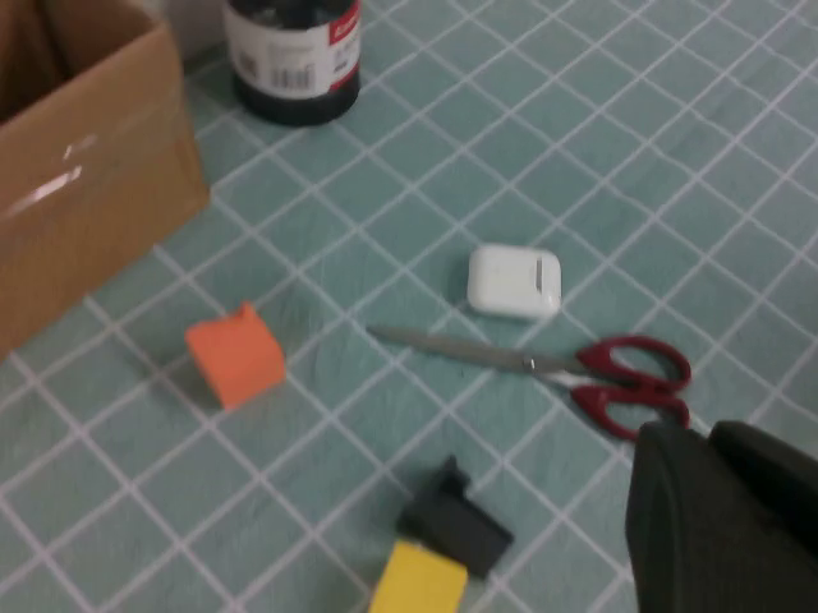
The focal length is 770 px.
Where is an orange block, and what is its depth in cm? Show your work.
Pixel: (237, 354)
Edge pixels: (203, 373), (270, 335)
Apparent size = sqrt((270 - 203)^2 + (373 - 335)^2) = 77 px
Real size: about 3.8 cm
Distance from the camera = focal length * real size / apparent size = 770 * 3.8 / 77 = 38.0 cm
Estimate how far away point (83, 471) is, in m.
0.394
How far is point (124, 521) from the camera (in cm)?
38.4
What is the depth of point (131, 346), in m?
0.428
